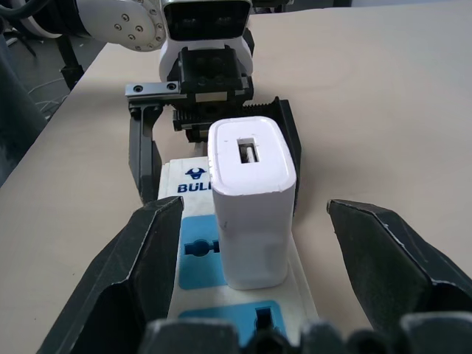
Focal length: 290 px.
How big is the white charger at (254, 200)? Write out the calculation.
Real size: about 6.3 cm
Opposite edges: (247, 117), (263, 288)
Apparent size = sqrt((263 - 247)^2 + (288 - 117)^2) = 172 px
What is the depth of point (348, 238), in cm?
9.2
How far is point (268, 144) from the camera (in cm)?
9.9
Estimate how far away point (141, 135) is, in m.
0.161
